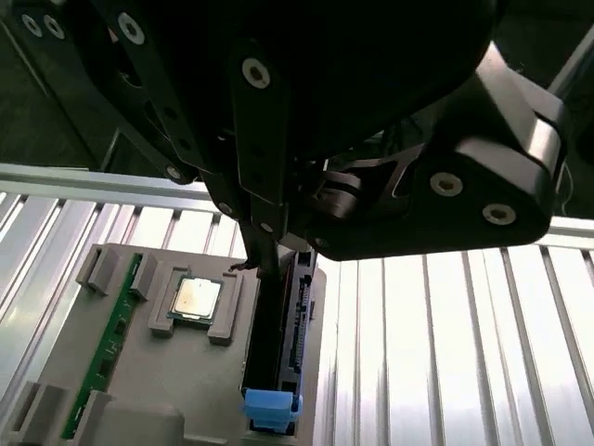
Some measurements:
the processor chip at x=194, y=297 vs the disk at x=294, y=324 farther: The processor chip.
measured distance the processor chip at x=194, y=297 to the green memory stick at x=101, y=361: 0.077 m.
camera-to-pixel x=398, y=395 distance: 0.276 m.
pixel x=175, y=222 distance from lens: 0.357 m.
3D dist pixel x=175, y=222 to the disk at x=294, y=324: 0.243 m.
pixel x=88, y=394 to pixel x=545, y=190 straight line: 0.288 m.
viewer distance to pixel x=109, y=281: 0.309 m.
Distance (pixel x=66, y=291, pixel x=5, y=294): 0.051 m.
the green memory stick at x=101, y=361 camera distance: 0.259 m.
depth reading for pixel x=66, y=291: 0.311 m.
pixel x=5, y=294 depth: 0.309 m.
